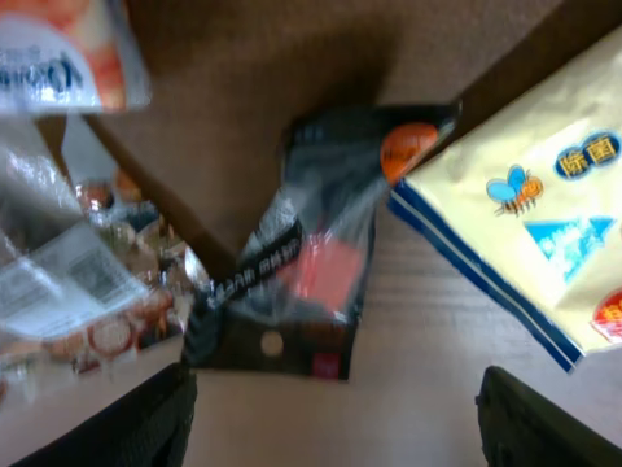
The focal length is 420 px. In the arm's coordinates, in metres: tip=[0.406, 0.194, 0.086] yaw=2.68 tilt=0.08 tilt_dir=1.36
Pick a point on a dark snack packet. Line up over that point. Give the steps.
Dark snack packet: pixel (299, 280)
Where the gripper would land: (332, 256)
Offset right in the image ≈ -0.011 m
Offset up in the image ≈ -0.011 m
Image right, in the arm's axes = (cos(yaw), sin(yaw)) = (cos(2.68), sin(2.68)) = (-0.895, 0.445)
Image up, in the arm's axes = (-sin(yaw), cos(yaw)) = (-0.445, -0.895)
Move = offset right × image right + offset up × image up = -0.011 × (-0.895, 0.445) + (-0.011) × (-0.445, -0.895) = (0.015, 0.005) m
Goal = tip + move = (0.406, 0.194) + (0.015, 0.005) = (0.421, 0.199) m
Length of the move = √(0.015² + 0.005²) = 0.016 m
Lined up before the move (within 0.02 m)? 0.016 < 0.02, so yes
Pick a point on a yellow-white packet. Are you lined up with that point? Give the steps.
Yellow-white packet: pixel (598, 195)
Where the gripper would land: (332, 256)
Offset right in the image ≈ 0.093 m
Offset up in the image ≈ 0.017 m
Image right, in the arm's axes = (cos(yaw), sin(yaw)) = (cos(2.68), sin(2.68)) = (-0.895, 0.445)
Image up, in the arm's axes = (-sin(yaw), cos(yaw)) = (-0.445, -0.895)
Move = offset right × image right + offset up × image up = 0.093 × (-0.895, 0.445) + 0.017 × (-0.445, -0.895) = (-0.091, 0.026) m
Goal = tip + move = (0.406, 0.194) + (-0.091, 0.026) = (0.315, 0.220) m
Length of the move = √((-0.091)² + 0.026²) = 0.095 m
Lined up (within 0.02 m)? 0.095 ≥ 0.02, so no
